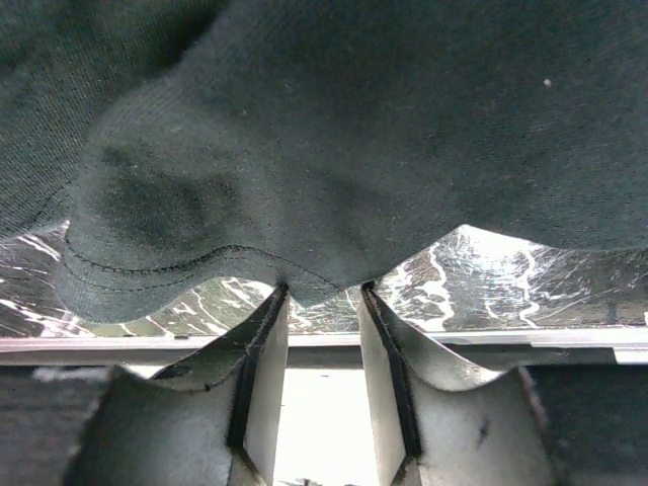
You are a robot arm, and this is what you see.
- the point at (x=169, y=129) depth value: 9.6 centimetres.
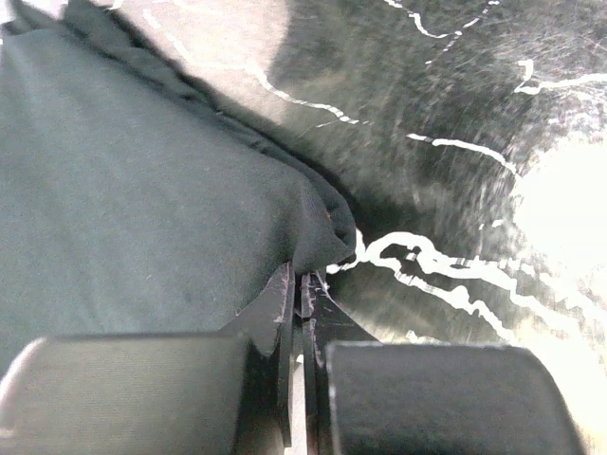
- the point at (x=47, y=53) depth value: 18.1 centimetres.
